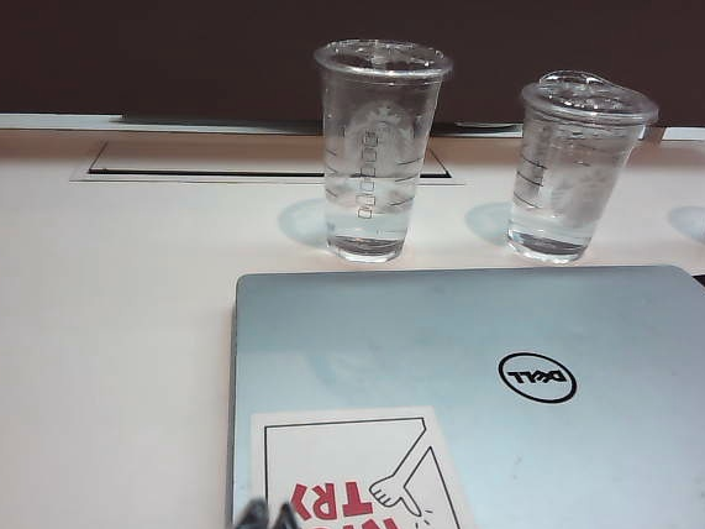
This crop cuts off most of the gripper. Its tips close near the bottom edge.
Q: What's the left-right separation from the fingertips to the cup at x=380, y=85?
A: 4.1 cm right.
